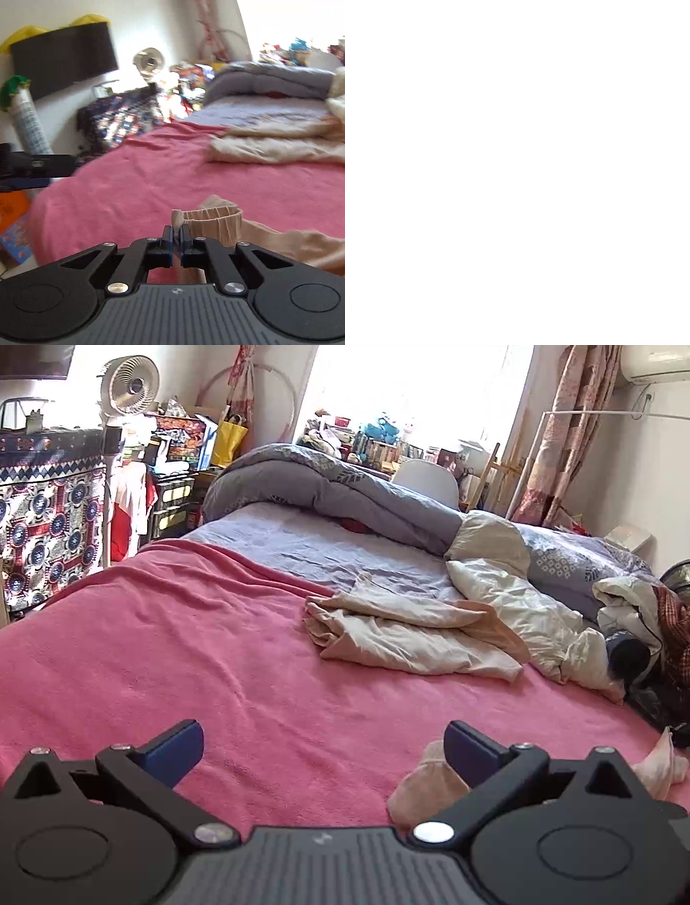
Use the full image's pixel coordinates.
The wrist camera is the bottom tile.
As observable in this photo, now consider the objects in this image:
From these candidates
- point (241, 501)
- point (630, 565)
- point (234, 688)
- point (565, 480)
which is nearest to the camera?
point (234, 688)

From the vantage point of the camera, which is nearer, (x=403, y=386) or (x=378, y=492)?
(x=378, y=492)

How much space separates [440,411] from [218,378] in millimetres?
1803

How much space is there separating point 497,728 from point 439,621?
24.3 centimetres

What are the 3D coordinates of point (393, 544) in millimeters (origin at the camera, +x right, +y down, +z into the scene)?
(150, -247, 1119)

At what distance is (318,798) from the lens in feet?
0.861

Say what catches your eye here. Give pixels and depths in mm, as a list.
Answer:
- grey quilt (324,485): 1078 mm
- blanket (123,661): 312 mm
- rumpled cream garment (404,636): 547 mm

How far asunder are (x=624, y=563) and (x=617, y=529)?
0.808 meters

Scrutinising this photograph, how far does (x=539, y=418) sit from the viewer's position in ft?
6.831

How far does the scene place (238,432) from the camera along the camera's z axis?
2.111m

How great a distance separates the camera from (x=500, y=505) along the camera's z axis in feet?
7.716

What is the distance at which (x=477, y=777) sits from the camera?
0.107m

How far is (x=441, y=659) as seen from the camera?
20.48 inches

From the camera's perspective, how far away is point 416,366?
8.364 ft

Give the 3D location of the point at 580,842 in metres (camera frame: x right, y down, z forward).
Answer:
(0.042, 0.038, 0.048)

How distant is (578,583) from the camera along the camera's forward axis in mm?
1097

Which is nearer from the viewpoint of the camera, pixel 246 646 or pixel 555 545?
pixel 246 646

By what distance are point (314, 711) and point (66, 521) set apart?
1386 millimetres
